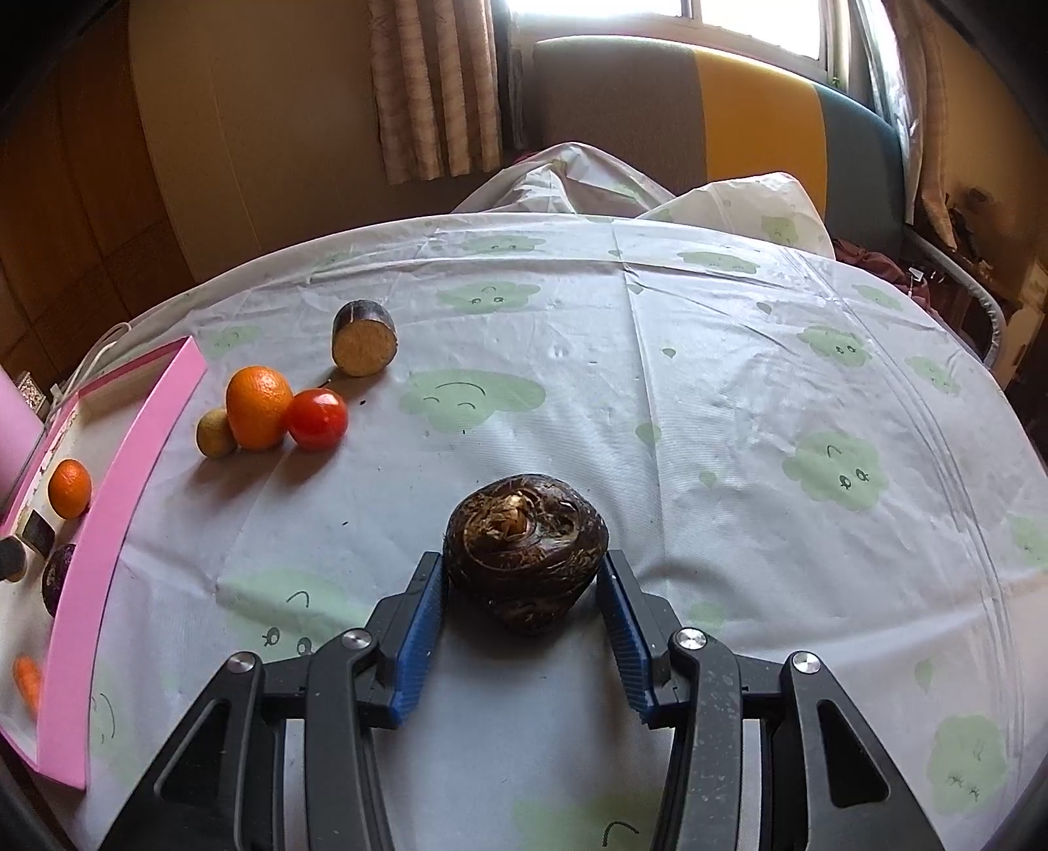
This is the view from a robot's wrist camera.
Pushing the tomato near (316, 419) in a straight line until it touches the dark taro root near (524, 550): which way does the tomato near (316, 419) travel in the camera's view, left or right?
right

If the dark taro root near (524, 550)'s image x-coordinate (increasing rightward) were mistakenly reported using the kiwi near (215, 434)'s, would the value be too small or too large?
too small

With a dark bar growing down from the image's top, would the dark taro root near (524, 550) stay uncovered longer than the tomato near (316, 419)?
yes

